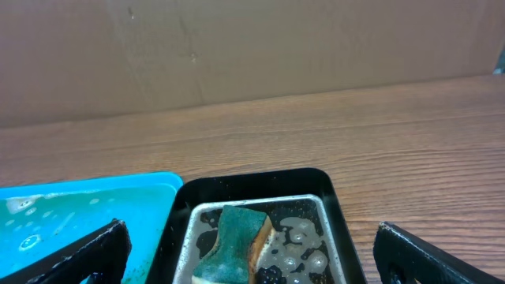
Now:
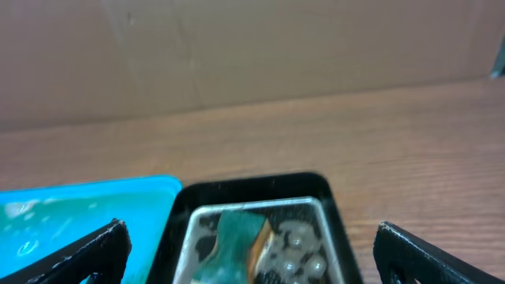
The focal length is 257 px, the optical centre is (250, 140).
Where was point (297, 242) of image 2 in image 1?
[299, 238]
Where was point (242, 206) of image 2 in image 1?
[243, 202]
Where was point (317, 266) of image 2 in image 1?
[318, 261]
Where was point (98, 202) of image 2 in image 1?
[99, 198]
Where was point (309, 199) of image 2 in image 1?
[310, 195]
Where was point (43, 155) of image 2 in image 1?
[45, 151]
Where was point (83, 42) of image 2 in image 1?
[83, 38]
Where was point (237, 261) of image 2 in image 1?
[238, 257]
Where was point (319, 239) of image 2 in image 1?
[320, 235]
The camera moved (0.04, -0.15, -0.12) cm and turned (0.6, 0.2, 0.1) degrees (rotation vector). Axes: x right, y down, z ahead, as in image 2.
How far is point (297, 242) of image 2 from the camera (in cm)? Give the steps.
Match in image 1: (299, 238)
Lens distortion: small
With the camera's turn undone = (299, 238) rotated by (-0.6, -0.2, -0.1) degrees = (298, 241)
Parallax in x = 298 − 297 = 1 px, too small to triangulate
Depth ≈ 28.0 cm
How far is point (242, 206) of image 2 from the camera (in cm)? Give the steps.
Match in image 1: (243, 202)
Lens distortion: small
With the camera's turn undone = (243, 202) rotated by (-0.6, -0.2, -0.1) degrees = (242, 205)
Parallax in y = 205 − 206 = -1 px, too small to triangulate
Depth ≈ 33.7 cm
